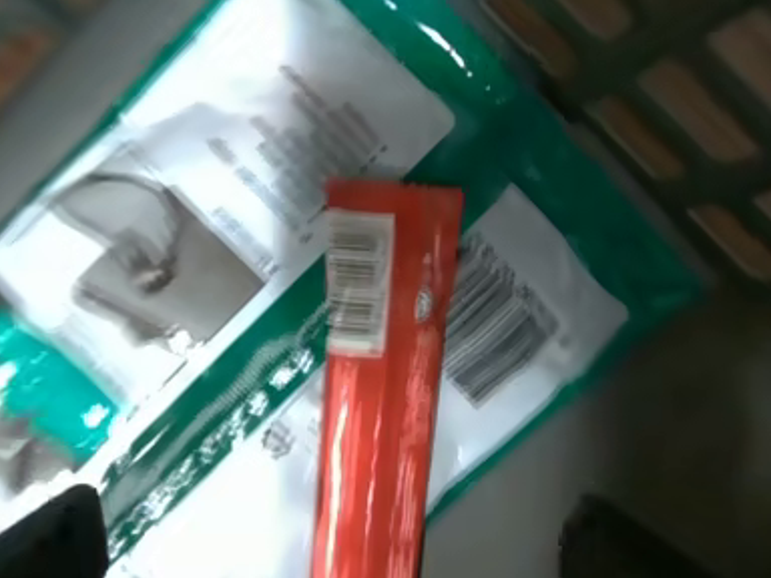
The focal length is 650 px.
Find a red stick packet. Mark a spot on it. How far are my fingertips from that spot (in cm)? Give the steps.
Where the fingertips would meet: at (335, 528), depth ≈ 9.5 cm
Red stick packet: at (378, 418), depth ≈ 15.9 cm
Ahead = object depth - fingertip depth = 15.9 - 9.5 = 6.4 cm
Right of the fingertips ≈ 1.0 cm
Down from the fingertips ≈ -0.4 cm
Distance = √(ahead² + right² + down²) = √(6.4² + 1.0² + (-0.4)²) = 6.5 cm
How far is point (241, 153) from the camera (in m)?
0.16
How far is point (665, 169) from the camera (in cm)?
14.9
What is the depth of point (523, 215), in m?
0.16
